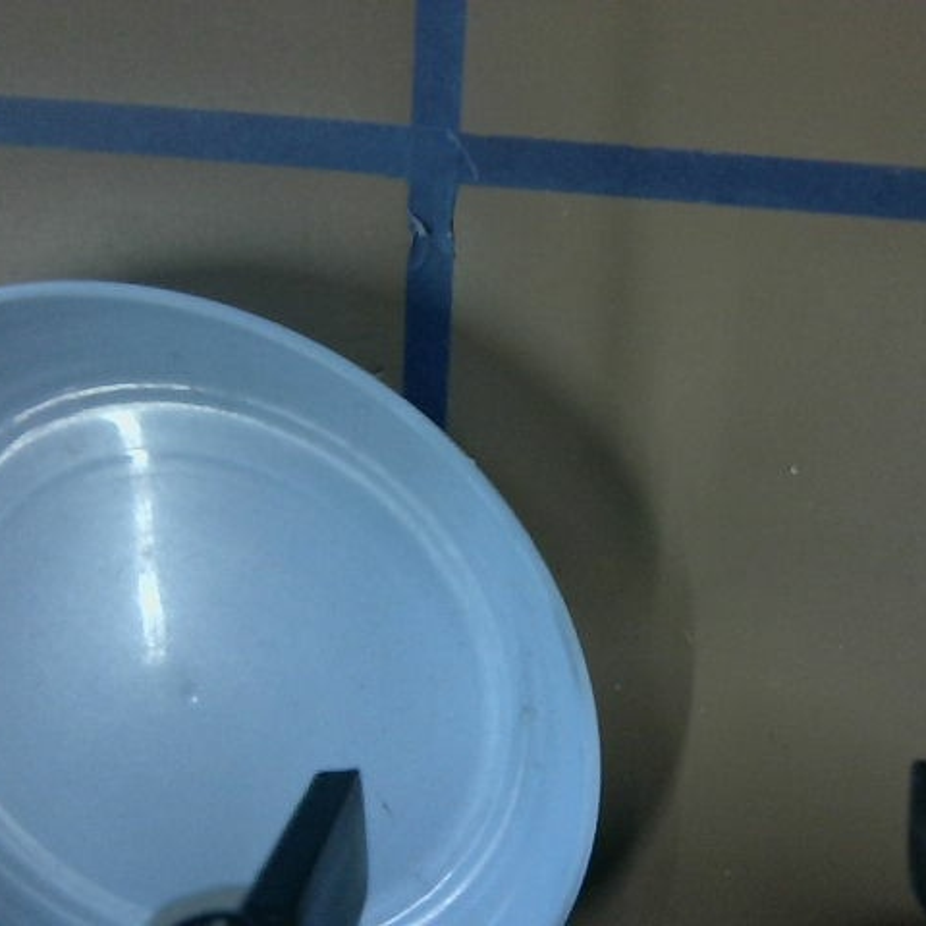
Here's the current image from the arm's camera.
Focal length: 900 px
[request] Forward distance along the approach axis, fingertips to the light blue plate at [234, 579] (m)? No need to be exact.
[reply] 0.05 meters.
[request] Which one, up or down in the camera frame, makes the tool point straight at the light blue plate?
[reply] Head up to aim at the light blue plate.
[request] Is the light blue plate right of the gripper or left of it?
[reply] Left, I think.
